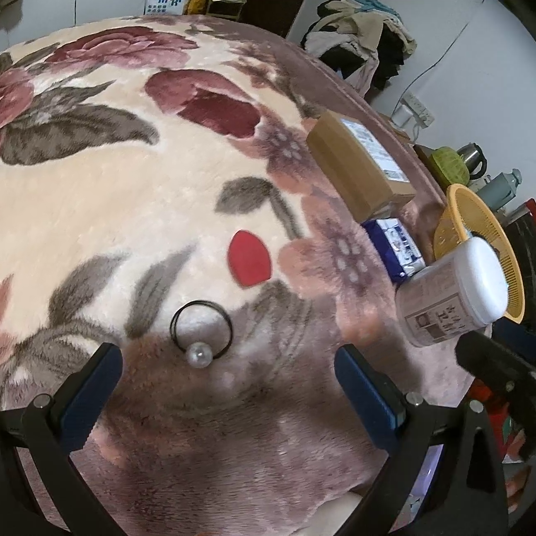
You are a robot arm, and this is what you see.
For the red makeup sponge versus the pearl bead, the bigger one in real life is the red makeup sponge.
If the pearl bead were picked up and set down at the blue tissue pack, it would have traveled across the image to the right.
For the pearl bead versus the blue tissue pack in the camera frame, the vertical direction is down.
depth from camera, the blue tissue pack vs the pearl bead: farther
